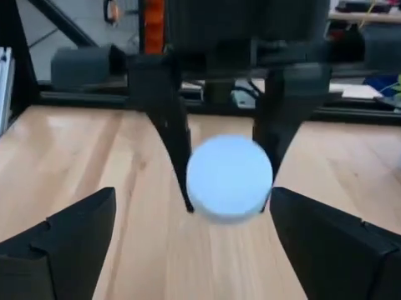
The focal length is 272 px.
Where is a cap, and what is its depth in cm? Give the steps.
Position in the image: (229, 179)
Endpoints: (186, 177), (273, 177)
Span in pixels = 273 - 186 = 87 px
Actual span ≈ 3.5 cm
Distance = focal length * actual span / span in pixels = 272 * 3.5 / 87 = 10.9 cm
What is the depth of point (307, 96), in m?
0.12
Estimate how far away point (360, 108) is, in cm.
51.2
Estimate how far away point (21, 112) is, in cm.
48.4
